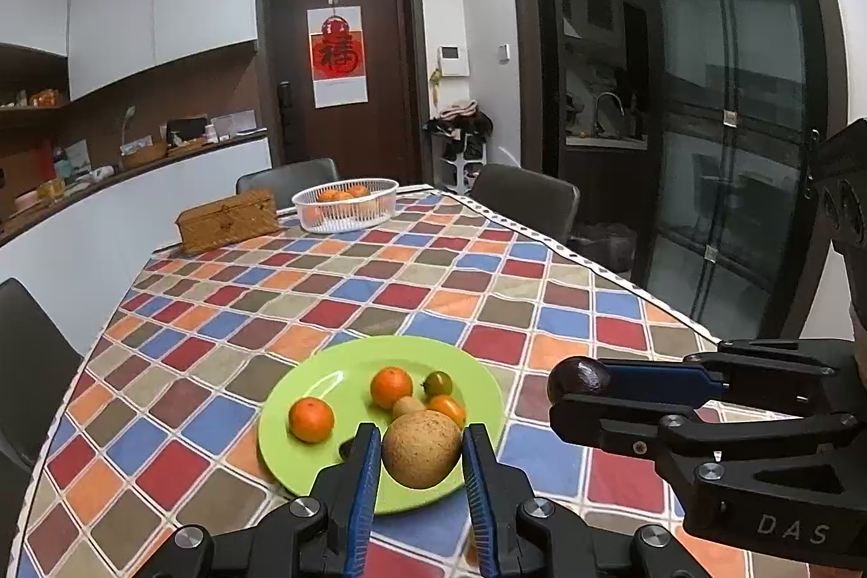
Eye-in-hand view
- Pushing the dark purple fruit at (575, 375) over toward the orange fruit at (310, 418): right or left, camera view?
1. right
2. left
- 2
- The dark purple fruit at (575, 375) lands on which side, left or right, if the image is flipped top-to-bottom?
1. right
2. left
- 1
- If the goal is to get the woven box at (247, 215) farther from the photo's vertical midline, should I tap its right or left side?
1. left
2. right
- 2
